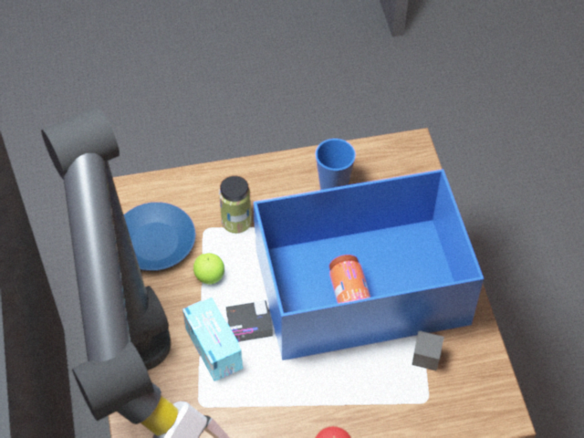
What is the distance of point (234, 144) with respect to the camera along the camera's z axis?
10.757 feet

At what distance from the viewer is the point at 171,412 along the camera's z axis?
5.864 ft

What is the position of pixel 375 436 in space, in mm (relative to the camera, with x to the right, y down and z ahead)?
(154, 401, 2107)

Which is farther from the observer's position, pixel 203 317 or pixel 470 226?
pixel 470 226

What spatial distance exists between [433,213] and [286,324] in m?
0.459

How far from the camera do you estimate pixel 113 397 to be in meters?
1.722

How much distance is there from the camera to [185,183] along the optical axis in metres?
2.440

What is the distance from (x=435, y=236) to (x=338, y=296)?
0.272 metres

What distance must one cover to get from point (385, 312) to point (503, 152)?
4.159 ft

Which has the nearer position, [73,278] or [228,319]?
[228,319]

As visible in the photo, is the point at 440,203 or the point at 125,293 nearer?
the point at 125,293

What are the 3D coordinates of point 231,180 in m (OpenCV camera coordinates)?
(-0.121, -0.077, 2.286)

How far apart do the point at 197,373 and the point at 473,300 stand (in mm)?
541

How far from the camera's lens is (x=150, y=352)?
2.166m

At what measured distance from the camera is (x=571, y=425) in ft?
9.119

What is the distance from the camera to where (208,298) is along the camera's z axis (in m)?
2.186

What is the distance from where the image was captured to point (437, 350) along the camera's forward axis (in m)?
2.154

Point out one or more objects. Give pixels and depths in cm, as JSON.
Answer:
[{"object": "jar", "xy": [235, 204], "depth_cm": 227.6}, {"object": "block", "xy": [427, 350], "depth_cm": 215.4}]
